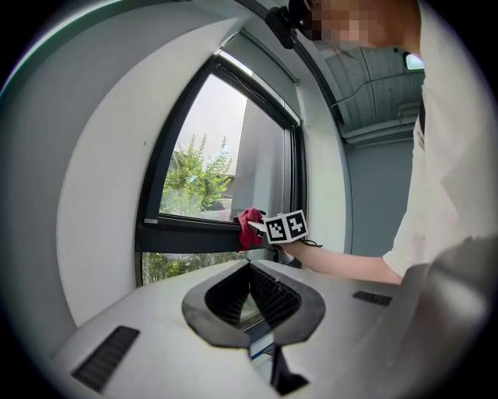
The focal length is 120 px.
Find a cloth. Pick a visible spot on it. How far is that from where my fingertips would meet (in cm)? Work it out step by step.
Where the fingertips would meet: at (255, 255), depth ≈ 11.0 cm
Cloth: at (247, 227), depth ≈ 40.3 cm
Ahead = object depth - fingertip depth = 40.3 - 11.0 = 29.3 cm
Right of the fingertips ≈ -0.6 cm
Down from the fingertips ≈ 3.6 cm
Straight-line distance = √(ahead² + right² + down²) = √(29.3² + (-0.6)² + 3.6²) = 29.5 cm
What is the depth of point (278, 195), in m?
0.758
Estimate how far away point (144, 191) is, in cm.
22.2
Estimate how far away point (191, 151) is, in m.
0.396
